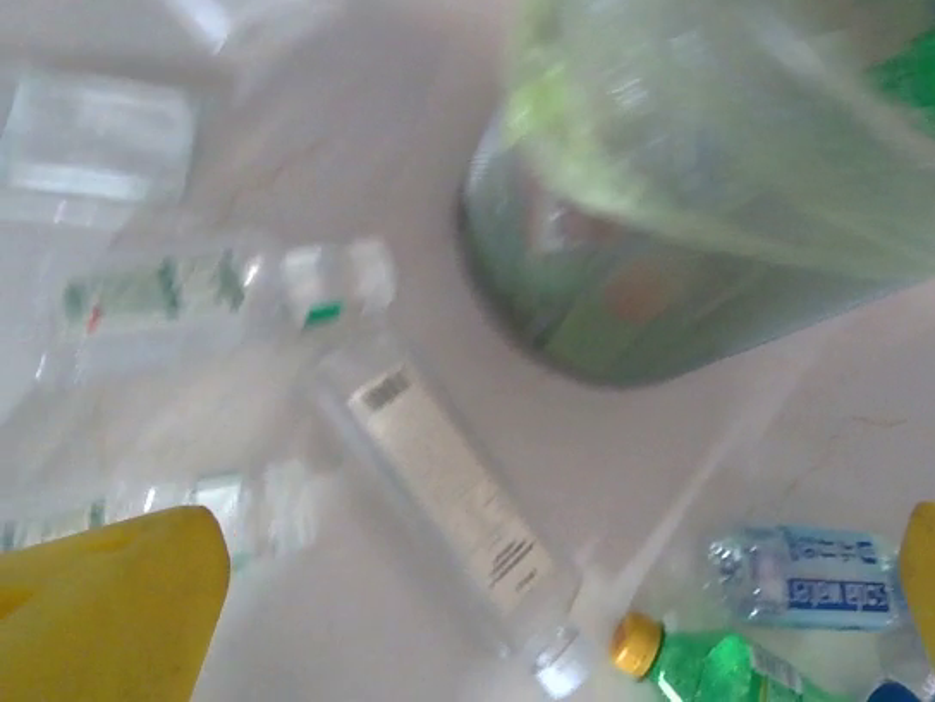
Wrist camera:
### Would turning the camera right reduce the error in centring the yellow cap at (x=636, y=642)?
Yes.

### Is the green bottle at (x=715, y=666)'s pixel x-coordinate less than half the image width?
No.

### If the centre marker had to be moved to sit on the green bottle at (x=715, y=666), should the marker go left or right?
Right.

